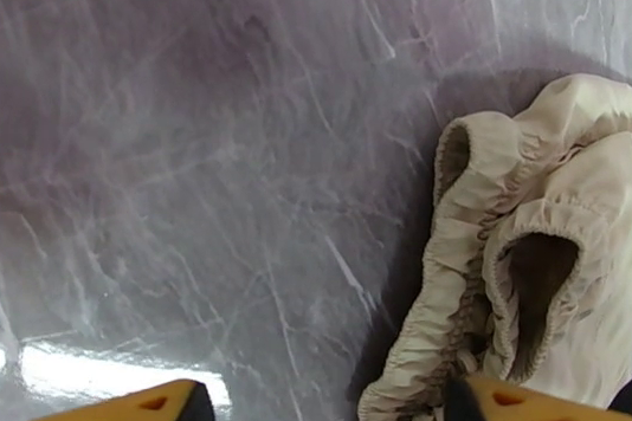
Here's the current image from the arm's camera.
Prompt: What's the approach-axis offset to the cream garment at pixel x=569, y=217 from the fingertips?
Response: ~73 mm

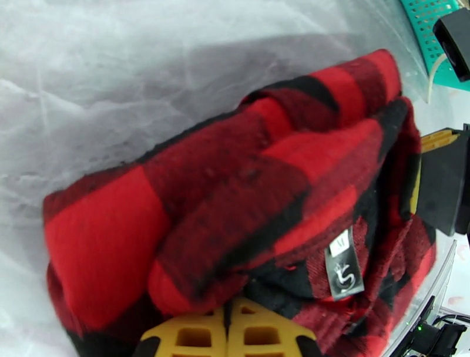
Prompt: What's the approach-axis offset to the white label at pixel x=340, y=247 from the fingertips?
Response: ~17 mm

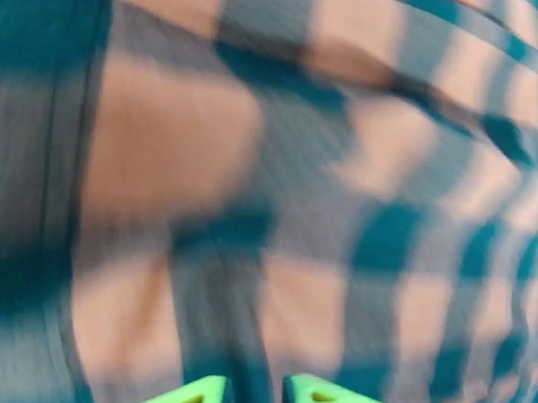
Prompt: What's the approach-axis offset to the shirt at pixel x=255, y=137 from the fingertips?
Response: ~84 mm

